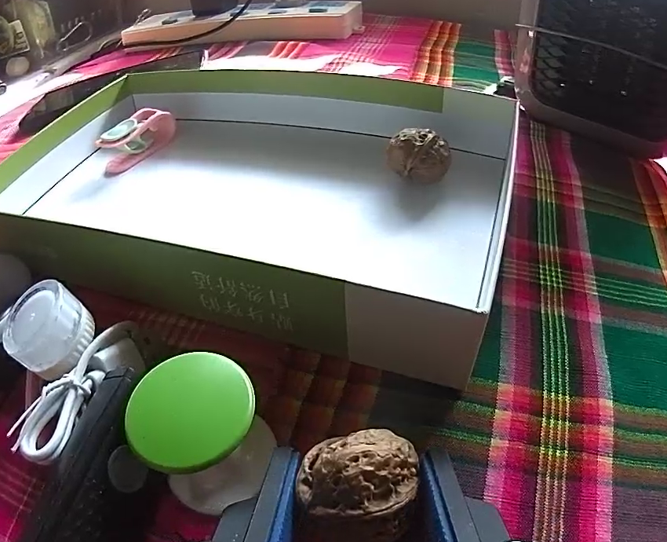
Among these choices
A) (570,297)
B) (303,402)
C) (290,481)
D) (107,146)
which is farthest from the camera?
(107,146)

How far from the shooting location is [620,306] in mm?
162

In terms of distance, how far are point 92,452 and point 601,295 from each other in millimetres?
179

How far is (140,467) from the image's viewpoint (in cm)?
10.8

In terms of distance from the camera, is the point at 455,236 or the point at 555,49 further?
the point at 555,49

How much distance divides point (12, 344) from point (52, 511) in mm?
58

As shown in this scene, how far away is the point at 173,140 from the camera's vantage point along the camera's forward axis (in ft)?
0.88

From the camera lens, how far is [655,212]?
0.683ft

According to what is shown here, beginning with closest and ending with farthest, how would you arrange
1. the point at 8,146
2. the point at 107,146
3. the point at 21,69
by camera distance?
the point at 107,146 → the point at 8,146 → the point at 21,69

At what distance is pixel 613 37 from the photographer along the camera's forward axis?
210mm

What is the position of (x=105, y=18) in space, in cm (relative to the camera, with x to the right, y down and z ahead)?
(-32.4, -37.2, 57.1)

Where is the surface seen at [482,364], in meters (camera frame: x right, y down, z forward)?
(0.047, 0.029, 0.146)

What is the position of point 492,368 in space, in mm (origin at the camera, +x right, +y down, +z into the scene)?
(50, 30, 145)

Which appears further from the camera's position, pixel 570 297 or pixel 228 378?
pixel 570 297

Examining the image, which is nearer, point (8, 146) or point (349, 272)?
point (349, 272)

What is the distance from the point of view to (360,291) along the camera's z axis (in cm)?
12.6

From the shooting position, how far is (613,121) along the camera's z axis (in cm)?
23.7

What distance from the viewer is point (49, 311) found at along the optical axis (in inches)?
4.90

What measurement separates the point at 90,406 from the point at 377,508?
7.8 centimetres

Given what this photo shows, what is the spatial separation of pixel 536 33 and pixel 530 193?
0.344ft

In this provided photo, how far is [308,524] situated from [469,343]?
0.06 m

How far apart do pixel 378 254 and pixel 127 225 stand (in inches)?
4.58

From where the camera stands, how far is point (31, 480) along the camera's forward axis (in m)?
0.12
